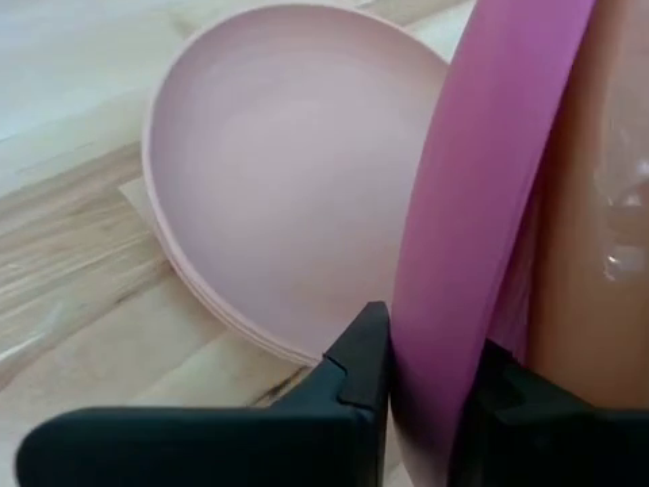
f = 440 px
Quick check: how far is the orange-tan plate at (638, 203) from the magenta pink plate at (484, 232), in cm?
roughly 3.0 centimeters
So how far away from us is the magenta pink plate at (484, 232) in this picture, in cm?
roughly 6.5 centimeters
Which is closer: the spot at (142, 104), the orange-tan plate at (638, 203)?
the orange-tan plate at (638, 203)
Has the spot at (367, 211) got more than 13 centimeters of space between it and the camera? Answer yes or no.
yes
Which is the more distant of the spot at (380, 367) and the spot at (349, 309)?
the spot at (349, 309)
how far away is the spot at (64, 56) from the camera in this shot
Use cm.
roughly 23.3 centimeters
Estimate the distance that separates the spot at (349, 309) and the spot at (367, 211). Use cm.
roughly 5.7 centimeters
